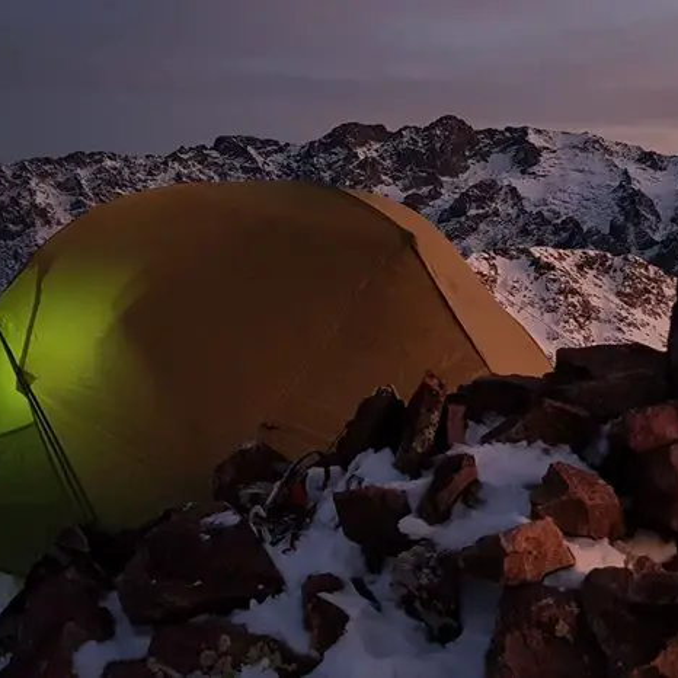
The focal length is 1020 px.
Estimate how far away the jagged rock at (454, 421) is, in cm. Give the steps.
Edge pixels: (453, 395), (457, 445)
True span ≈ 32.8 cm
Span in pixels = √((457 - 453)² + (445 - 395)²) = 50 px
Distance = focal length · true span / span in pixels = 1020 · 32.8 / 50 = 669.1 cm
